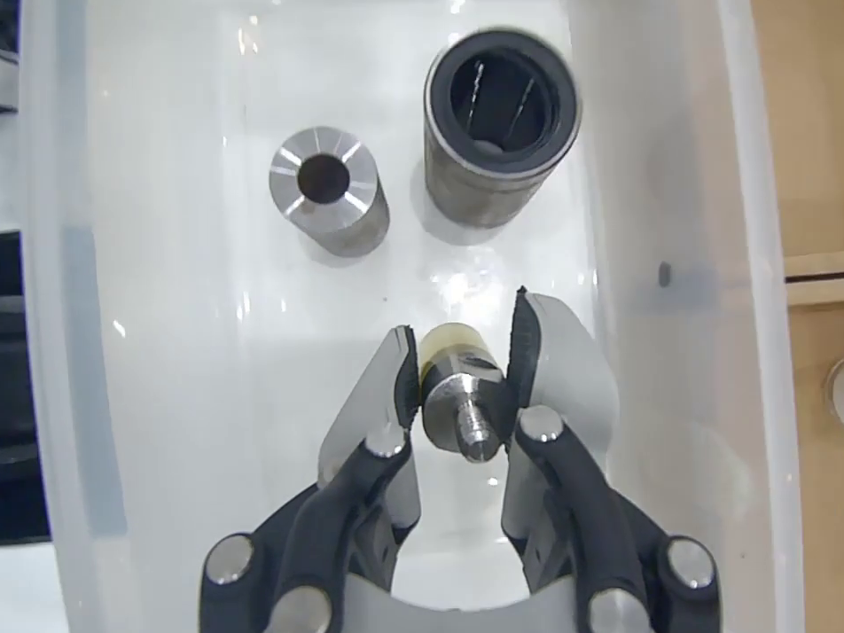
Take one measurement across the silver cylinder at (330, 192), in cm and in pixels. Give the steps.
True size ≈ 3.7 cm
Edges: (301, 229), (367, 149)
Size in pixels = √((367 − 301)² + (229 − 149)²) = 104 px
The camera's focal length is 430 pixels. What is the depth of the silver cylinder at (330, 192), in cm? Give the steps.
Depth = focal length × true size ÷ size in pixels = 430 × 3.7 ÷ 104 = 15.3 cm
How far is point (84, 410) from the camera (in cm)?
10.3
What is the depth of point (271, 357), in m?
0.20
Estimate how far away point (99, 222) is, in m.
0.12
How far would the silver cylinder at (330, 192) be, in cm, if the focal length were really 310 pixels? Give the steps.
Depth = focal length × true size ÷ size in pixels = 310 × 3.7 ÷ 104 = 11.0 cm
